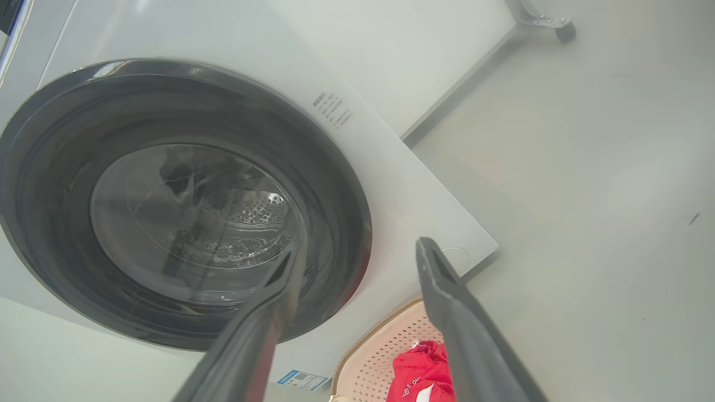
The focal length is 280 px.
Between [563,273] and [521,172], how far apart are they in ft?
0.857

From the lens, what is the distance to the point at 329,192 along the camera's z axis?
35.8 cm

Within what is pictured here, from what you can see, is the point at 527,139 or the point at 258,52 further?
the point at 527,139

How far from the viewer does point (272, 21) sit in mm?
282

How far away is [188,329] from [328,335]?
0.874 feet

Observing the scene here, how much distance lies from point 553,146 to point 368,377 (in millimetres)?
630

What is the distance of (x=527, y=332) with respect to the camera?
456mm

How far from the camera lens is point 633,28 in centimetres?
58.5

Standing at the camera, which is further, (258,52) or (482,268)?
(482,268)

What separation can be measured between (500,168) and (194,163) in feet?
2.145

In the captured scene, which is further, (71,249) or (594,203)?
(594,203)

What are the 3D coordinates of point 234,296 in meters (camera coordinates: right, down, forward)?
(-0.221, 0.130, 0.490)

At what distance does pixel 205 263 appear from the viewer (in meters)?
0.466

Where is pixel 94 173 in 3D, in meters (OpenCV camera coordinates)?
(-0.308, -0.058, 0.312)

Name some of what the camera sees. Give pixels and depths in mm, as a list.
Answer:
- basket (380, 347): 524 mm

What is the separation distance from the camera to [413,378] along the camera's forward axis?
1.517 feet

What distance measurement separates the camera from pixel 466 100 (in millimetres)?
936

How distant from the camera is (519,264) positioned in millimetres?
523
